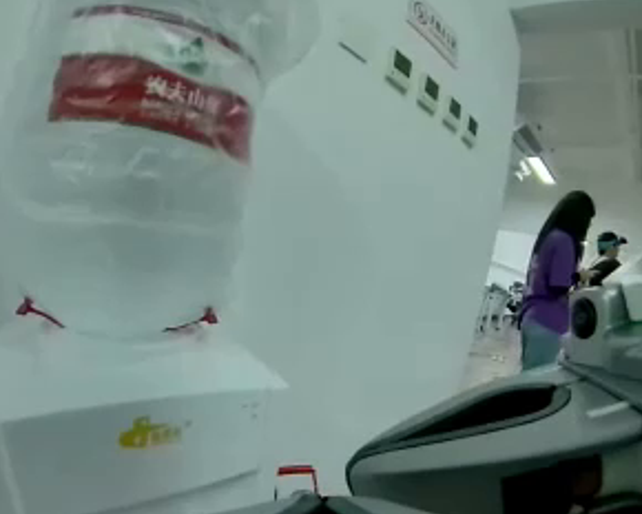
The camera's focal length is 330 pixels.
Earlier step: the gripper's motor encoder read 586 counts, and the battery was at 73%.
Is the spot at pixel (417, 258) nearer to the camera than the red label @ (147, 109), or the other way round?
the red label @ (147, 109)
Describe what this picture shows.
A large clear water bottle with a red label sits on a white dispenser beside a white wall with a row of small panels, with grey robot-like equipment in front and two people in the background on the right.
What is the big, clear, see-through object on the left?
A large water bottle
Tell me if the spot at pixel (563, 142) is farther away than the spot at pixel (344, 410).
yep
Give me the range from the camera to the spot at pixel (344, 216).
approximately 74.4cm
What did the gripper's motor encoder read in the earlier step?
586 counts
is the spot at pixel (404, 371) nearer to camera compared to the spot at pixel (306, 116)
nope
